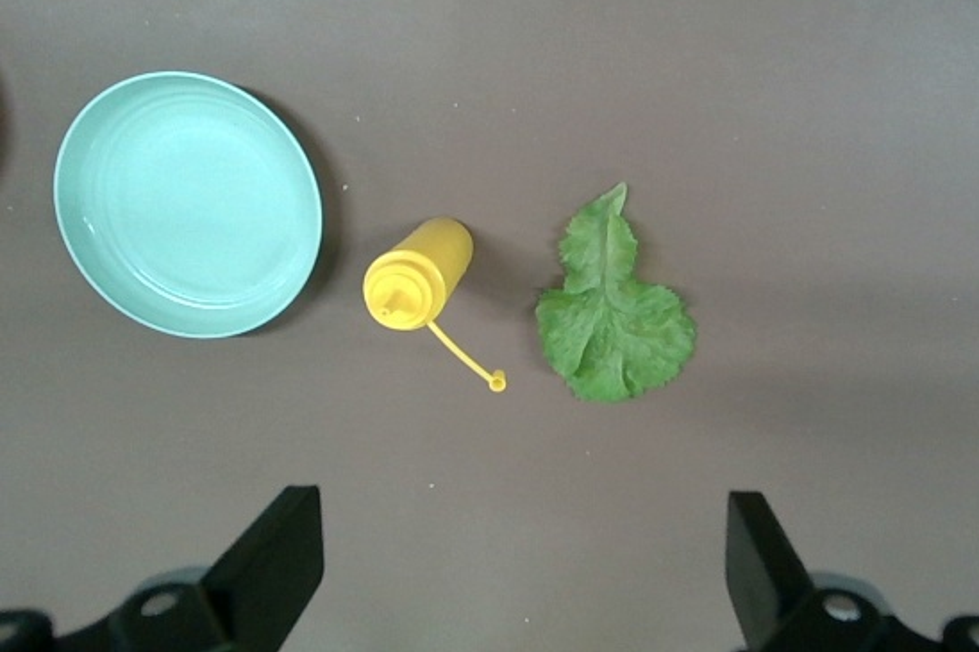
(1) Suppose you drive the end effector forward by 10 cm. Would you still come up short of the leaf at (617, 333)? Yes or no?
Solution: yes
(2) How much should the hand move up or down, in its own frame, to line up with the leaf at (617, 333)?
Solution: 4.4 cm down
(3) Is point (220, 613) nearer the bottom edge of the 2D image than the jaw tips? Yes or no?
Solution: yes
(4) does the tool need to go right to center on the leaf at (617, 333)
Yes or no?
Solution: yes
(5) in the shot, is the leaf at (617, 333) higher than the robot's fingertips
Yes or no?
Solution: yes
